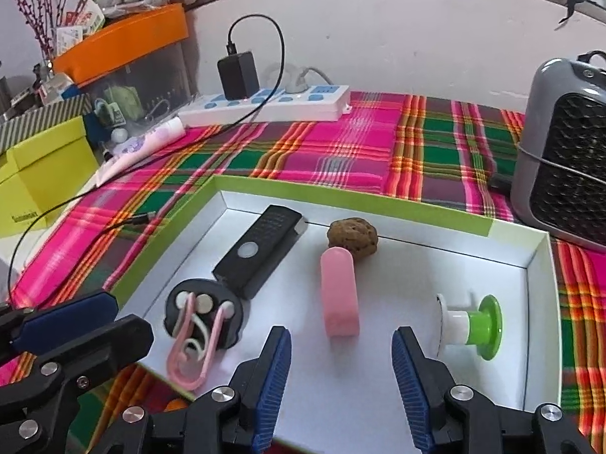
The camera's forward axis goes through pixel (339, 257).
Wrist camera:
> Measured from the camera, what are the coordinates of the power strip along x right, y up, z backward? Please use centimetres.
(-1.2, 18.5, -33.3)
